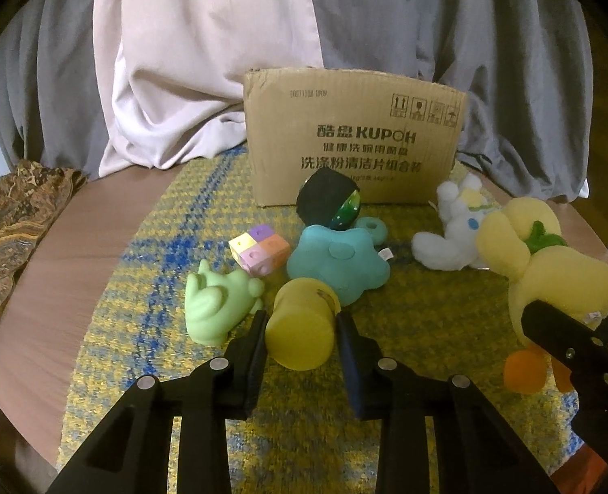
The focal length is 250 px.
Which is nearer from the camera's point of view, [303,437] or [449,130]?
[303,437]

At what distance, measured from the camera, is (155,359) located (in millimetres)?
148

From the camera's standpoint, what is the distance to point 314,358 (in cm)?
10.0

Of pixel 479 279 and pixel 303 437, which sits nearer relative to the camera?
pixel 303 437

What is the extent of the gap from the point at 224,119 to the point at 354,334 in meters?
0.465

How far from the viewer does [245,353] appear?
0.084m

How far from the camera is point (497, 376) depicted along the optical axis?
128mm

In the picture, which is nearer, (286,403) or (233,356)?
(233,356)

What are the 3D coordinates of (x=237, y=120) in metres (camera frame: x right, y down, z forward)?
(-0.134, -0.256, 0.447)

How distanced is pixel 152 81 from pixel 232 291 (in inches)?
16.01

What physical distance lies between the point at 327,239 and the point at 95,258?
0.940 feet

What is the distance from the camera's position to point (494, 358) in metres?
0.140

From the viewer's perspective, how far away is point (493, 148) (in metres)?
0.385

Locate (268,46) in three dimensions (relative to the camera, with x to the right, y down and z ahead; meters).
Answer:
(-0.062, -0.360, 0.337)

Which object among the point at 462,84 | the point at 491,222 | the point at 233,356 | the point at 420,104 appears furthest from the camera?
the point at 462,84

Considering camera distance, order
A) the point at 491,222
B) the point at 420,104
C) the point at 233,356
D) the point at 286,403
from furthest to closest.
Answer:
the point at 420,104, the point at 286,403, the point at 491,222, the point at 233,356

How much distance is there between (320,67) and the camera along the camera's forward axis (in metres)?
0.426

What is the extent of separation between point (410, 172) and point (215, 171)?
286 mm

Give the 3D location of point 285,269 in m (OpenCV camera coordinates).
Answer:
(-0.016, 0.019, 0.214)

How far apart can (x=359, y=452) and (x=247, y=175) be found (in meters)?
0.352

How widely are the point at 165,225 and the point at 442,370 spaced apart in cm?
31.7

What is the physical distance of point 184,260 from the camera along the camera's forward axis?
224 mm

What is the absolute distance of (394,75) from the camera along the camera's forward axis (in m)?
0.185
